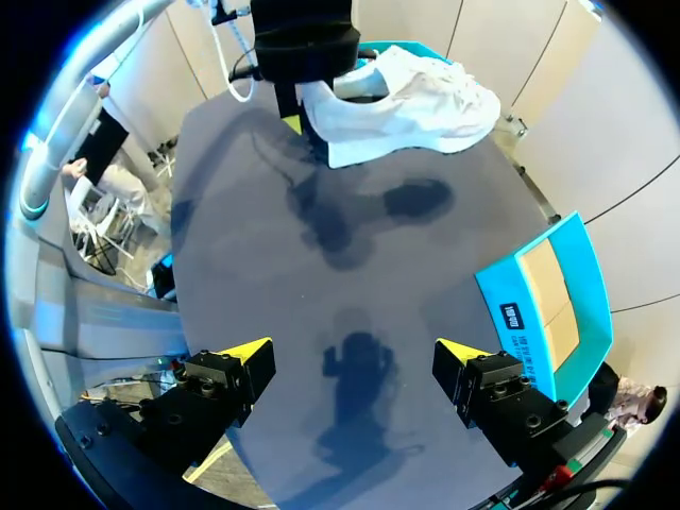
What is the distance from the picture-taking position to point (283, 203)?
0.463 metres

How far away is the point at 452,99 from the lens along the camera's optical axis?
0.620 feet

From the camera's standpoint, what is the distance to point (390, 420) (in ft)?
1.149

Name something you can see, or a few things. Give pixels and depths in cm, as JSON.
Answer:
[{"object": "whole shoe", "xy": [409, 101], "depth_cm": 18.1}]

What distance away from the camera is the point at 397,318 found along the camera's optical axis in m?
0.404

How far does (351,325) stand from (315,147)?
303 mm

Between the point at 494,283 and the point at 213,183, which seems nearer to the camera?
the point at 494,283

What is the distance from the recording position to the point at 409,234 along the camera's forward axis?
17.59 inches

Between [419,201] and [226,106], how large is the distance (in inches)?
30.01

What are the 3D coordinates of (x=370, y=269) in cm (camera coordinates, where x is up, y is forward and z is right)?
(-1.5, 42.7, 2.9)

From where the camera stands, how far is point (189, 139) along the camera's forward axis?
538mm

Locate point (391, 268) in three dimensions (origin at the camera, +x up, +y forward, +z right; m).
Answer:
(-0.013, 0.428, 0.070)

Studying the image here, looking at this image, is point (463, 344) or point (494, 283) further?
point (463, 344)

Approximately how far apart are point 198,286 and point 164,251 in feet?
3.514

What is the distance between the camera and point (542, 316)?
395 mm

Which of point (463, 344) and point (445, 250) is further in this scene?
point (445, 250)

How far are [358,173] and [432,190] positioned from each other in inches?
6.90

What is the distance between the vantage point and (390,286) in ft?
1.375
